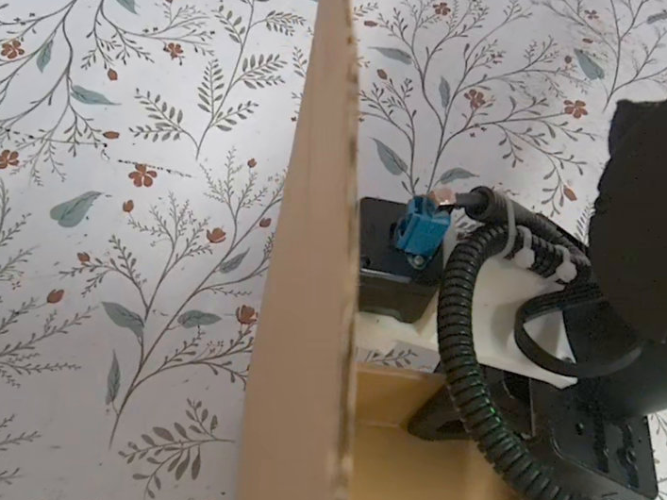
Input: What depth would a depth sensor at the camera report for point (32, 38)?
Output: 42.8 centimeters
Input: Depth-wise, point (441, 184) or point (472, 272): which comes first?
Output: point (472, 272)
Input: Less than 20 centimeters between the lens and point (1, 461)?
Output: no
Input: Is point (183, 150) farther from the camera than point (576, 17), or is it the other way around?
Output: point (576, 17)
